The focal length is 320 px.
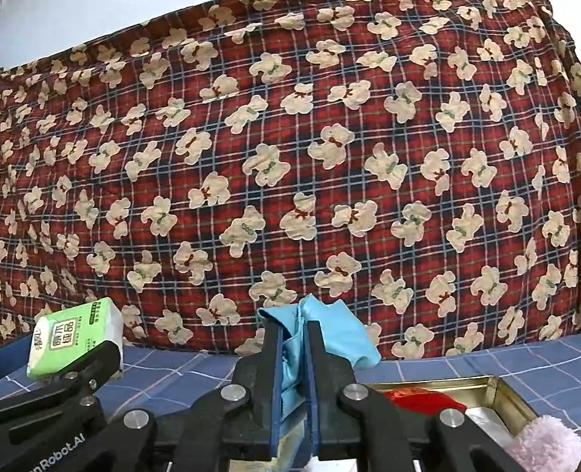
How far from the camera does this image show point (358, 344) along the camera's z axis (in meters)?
0.132

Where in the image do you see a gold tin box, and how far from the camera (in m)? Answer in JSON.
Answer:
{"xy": [510, 396], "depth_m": 0.231}

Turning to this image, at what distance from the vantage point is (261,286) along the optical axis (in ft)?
1.686

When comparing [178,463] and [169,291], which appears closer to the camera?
[178,463]

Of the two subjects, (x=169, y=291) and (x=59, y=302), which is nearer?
(x=169, y=291)

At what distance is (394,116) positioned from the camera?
0.488 meters

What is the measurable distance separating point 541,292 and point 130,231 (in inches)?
31.48

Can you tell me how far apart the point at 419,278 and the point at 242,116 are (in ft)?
1.367

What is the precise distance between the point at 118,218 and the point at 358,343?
0.546 metres

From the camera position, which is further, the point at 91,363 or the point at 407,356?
the point at 407,356

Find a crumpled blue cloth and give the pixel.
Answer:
(326, 332)

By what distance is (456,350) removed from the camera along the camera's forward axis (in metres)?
0.488

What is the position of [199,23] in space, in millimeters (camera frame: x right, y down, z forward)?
(-195, -462, 544)

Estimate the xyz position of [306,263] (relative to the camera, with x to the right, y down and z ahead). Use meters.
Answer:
(0.026, 0.045, 0.507)

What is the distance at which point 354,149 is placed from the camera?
493 millimetres

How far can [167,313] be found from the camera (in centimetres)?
53.4

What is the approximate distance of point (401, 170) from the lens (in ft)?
1.634

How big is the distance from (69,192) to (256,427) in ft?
2.294

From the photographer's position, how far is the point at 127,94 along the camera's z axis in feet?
1.852
